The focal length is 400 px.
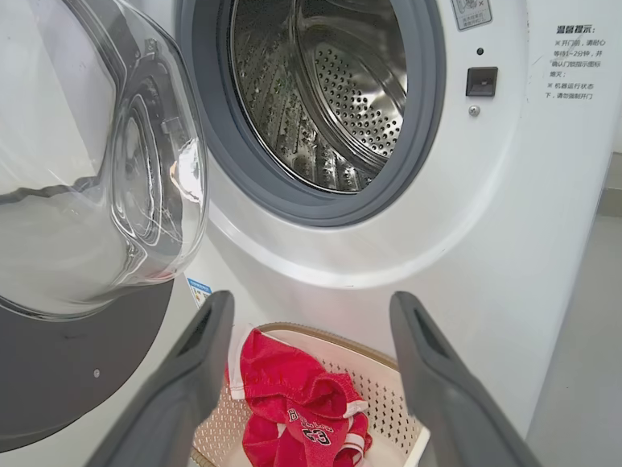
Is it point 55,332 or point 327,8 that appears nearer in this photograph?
point 55,332

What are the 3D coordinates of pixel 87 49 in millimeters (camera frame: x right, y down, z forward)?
(-175, -143, 312)

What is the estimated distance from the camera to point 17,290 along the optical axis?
26.4cm

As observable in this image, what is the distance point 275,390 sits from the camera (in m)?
0.52

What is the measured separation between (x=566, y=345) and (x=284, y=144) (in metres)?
0.63

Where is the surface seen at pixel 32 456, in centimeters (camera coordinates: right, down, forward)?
(-47.5, 37.8, 61.3)

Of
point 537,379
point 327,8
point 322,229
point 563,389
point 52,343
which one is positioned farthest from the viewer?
point 327,8

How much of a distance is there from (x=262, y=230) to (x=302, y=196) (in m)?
0.08

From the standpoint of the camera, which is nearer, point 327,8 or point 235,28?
point 235,28

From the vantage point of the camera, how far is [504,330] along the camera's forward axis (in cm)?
40.7

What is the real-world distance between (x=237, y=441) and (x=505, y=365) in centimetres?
38.4

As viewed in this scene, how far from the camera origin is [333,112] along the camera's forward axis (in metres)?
0.86

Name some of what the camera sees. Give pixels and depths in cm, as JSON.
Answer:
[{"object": "basket", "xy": [380, 368], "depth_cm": 52.5}]

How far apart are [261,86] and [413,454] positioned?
2.220 ft

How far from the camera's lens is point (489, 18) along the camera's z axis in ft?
1.04

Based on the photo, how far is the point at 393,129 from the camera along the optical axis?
2.614ft

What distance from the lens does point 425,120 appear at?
0.38m

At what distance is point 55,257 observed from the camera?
0.28 m
